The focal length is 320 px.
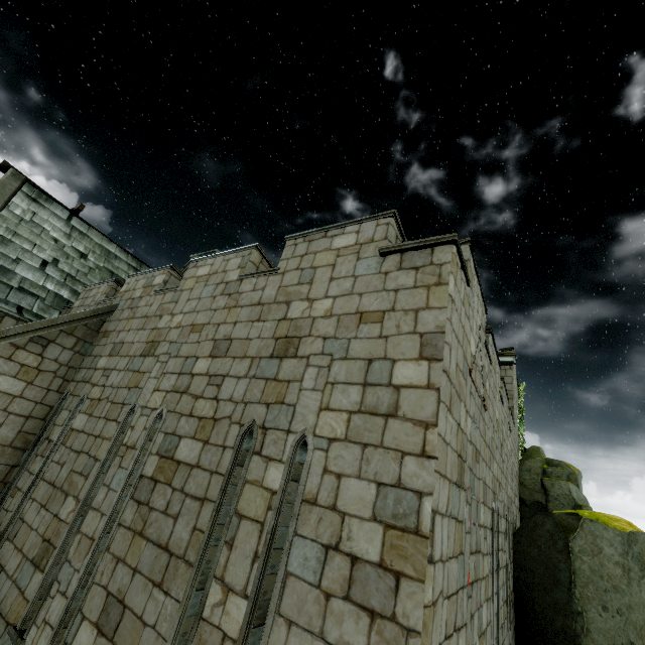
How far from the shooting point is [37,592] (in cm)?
513

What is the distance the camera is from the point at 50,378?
8172 millimetres

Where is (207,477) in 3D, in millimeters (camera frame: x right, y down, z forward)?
(-1644, 2204, 4594)

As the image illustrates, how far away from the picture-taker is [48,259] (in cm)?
1242

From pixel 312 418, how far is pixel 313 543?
1.35 meters

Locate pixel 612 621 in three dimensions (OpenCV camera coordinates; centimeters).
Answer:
(710, 732, 790)

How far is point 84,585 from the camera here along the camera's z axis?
4816mm

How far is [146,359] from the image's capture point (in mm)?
7078

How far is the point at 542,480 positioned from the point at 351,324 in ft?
49.7

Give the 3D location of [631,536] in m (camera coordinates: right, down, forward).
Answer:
(8.33, 5.77, 8.70)

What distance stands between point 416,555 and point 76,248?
16.7 metres

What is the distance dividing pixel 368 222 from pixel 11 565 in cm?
887

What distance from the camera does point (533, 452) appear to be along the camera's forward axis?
15695mm

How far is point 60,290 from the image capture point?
12.2 m

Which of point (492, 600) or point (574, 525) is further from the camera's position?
point (574, 525)

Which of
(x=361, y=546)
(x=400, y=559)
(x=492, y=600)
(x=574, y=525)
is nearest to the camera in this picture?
(x=400, y=559)

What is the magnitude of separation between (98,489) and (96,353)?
4125 mm

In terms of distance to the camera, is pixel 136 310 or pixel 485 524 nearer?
pixel 485 524

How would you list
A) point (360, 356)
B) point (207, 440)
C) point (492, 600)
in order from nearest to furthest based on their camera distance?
point (360, 356), point (207, 440), point (492, 600)

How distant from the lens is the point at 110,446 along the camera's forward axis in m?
6.10

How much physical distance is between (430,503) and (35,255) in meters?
15.3

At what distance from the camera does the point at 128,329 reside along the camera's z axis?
8.31m
